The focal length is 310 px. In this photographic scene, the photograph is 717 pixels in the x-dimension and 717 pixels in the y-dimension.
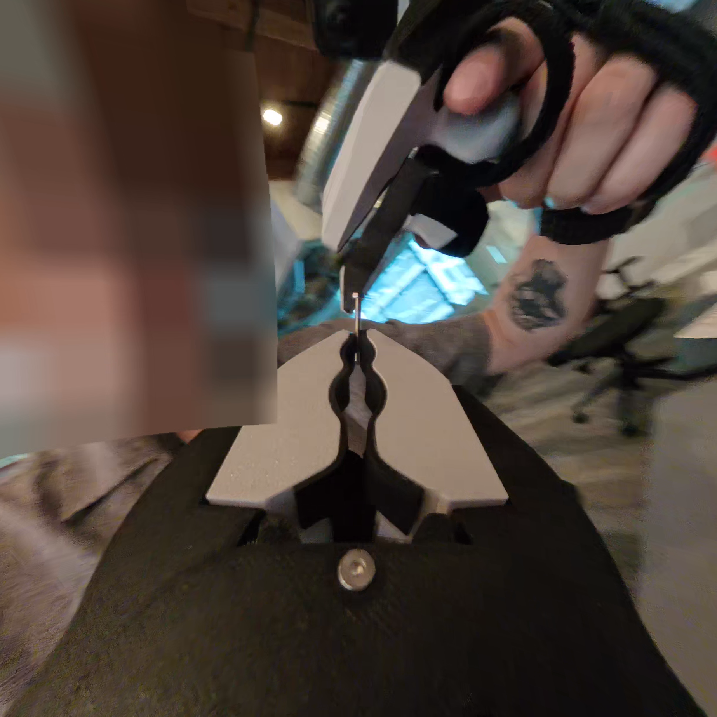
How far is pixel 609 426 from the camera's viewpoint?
173.1 cm

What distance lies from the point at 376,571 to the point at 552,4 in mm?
186

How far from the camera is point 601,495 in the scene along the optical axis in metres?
1.34

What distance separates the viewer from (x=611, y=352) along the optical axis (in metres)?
1.62

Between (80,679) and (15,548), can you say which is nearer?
(80,679)

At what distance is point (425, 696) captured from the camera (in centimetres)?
3.9

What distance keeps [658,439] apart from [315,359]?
0.43 metres

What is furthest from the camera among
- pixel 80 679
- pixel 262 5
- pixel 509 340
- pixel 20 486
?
pixel 262 5

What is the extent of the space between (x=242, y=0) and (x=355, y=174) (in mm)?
2748

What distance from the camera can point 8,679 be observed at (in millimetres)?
178

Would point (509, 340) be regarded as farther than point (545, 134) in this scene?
Yes

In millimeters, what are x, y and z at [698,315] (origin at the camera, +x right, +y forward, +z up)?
(636, 589, 81)

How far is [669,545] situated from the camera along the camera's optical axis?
0.796ft

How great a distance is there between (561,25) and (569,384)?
9.898ft

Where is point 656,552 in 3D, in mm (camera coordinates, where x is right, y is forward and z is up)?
(227, 243, -148)

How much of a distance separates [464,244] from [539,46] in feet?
0.25

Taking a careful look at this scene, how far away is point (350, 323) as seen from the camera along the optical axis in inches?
16.38

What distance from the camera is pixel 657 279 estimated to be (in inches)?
42.92

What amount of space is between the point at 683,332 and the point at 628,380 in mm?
1459

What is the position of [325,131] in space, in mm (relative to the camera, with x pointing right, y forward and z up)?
(-286, 2634, 1935)

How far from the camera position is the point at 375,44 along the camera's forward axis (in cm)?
16.6

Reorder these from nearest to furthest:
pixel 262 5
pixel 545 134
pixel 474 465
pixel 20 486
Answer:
pixel 474 465, pixel 545 134, pixel 20 486, pixel 262 5

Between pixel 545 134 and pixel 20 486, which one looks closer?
pixel 545 134
